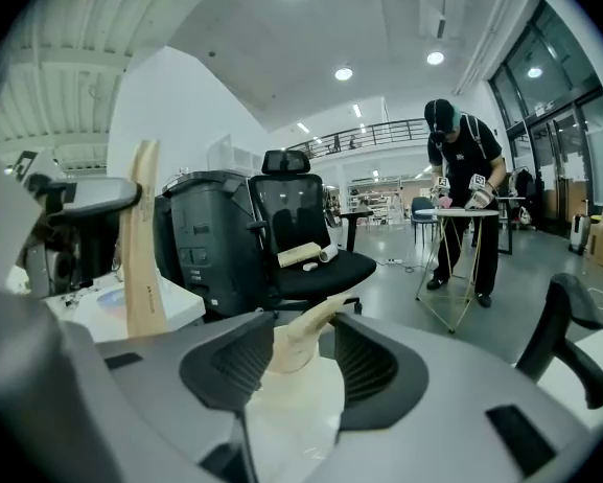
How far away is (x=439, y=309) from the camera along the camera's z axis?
77.0 centimetres

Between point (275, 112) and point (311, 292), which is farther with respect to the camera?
point (275, 112)

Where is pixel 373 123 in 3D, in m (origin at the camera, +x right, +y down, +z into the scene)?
(2.554, -4.199, 4.483)

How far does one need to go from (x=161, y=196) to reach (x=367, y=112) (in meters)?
6.327

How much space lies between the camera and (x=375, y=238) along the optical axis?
2.858 m

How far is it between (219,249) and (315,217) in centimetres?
60.8

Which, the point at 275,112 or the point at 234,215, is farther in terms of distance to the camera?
the point at 275,112

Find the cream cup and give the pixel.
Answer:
(288, 435)

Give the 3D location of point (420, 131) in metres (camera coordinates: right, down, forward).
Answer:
(3.440, -3.205, 3.284)

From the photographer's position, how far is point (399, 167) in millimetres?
4111

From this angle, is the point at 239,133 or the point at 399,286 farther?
the point at 239,133

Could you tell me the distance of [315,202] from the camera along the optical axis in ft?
3.374

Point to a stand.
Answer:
(466, 213)

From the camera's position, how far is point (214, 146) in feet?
5.650

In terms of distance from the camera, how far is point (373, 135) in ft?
13.317

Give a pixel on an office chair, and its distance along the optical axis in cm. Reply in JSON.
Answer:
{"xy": [330, 275], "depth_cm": 64.0}

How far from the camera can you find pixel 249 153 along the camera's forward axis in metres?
2.184

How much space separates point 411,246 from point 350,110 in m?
5.238

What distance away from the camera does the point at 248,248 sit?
2.980 ft

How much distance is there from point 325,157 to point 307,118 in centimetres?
198.9
